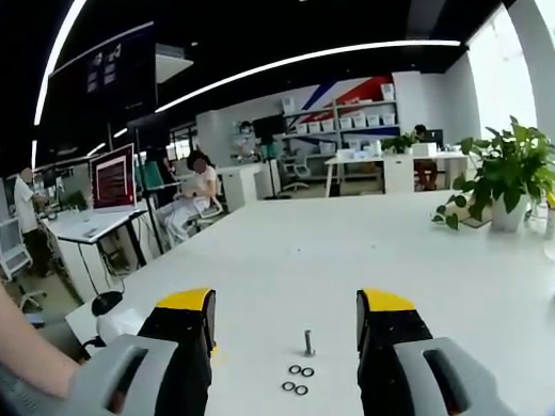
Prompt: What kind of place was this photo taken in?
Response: An office or lab workspace

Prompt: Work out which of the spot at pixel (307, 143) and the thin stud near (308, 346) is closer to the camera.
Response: The thin stud near (308, 346) is closest.

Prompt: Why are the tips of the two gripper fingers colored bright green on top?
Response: They aren't green; the tops of the gripper fingers are yellow.

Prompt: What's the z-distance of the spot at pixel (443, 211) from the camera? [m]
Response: I'd say 0.6 metres.

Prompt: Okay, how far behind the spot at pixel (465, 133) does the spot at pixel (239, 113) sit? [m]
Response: Roughly 2.5 metres farther from the camera.

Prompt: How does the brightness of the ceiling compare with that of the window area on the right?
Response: The ceiling is mostly dark apart from its strip lights, while the window area is very bright.

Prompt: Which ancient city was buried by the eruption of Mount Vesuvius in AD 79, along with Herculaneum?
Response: Pompeii

